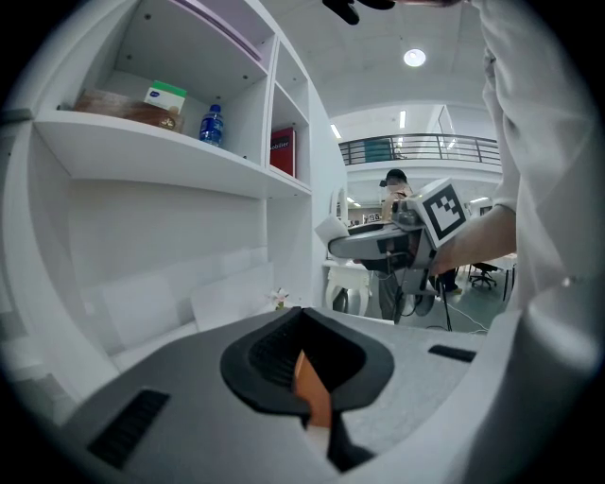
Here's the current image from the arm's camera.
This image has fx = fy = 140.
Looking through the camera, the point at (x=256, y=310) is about 0.590 m away.
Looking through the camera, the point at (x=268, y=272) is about 0.668 m away.
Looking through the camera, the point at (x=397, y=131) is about 3.207 m away.
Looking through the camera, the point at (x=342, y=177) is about 2.035 m away.
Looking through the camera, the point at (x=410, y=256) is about 0.162 m away.
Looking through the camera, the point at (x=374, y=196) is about 4.017 m away.
